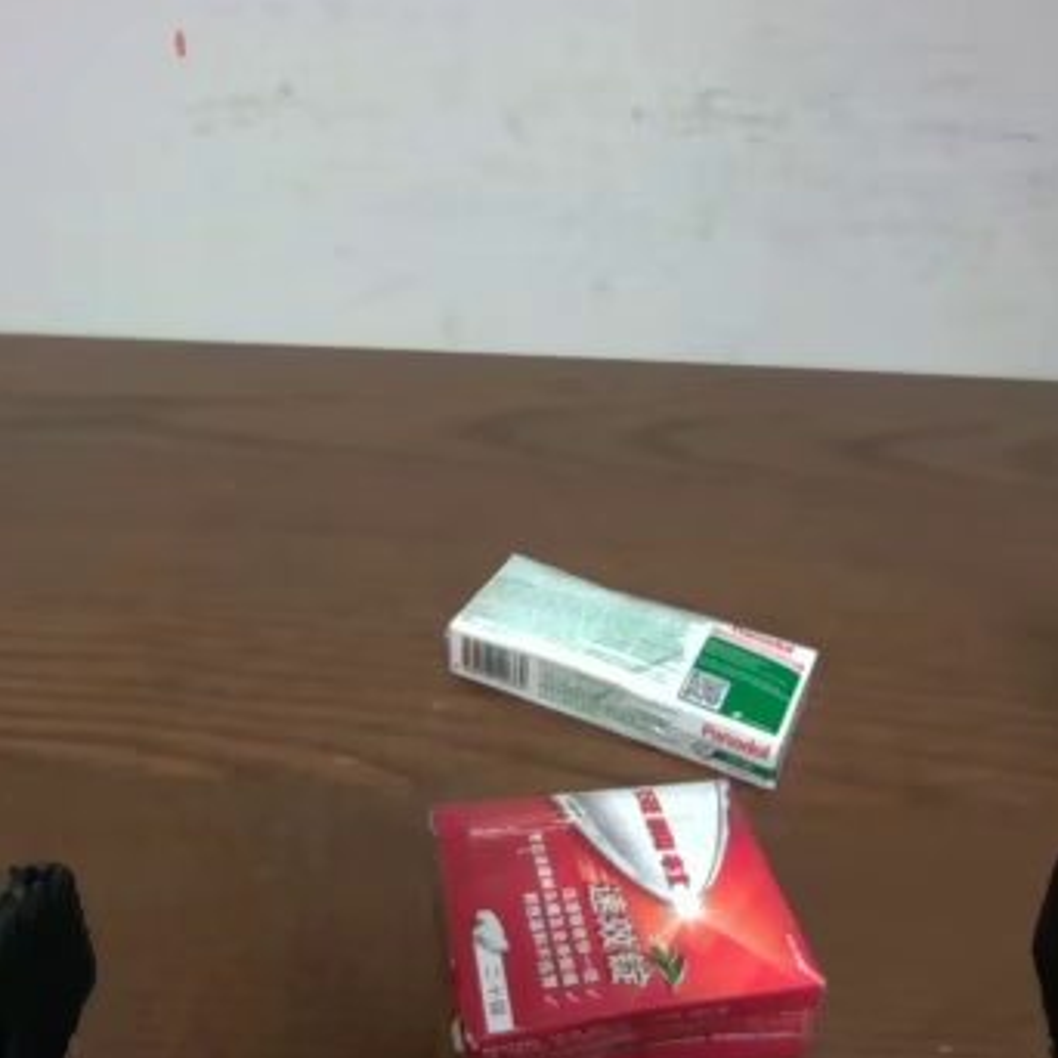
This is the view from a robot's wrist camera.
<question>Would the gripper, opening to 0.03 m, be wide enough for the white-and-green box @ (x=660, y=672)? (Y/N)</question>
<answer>N</answer>
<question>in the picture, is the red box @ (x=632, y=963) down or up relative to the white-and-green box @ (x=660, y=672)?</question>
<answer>down</answer>
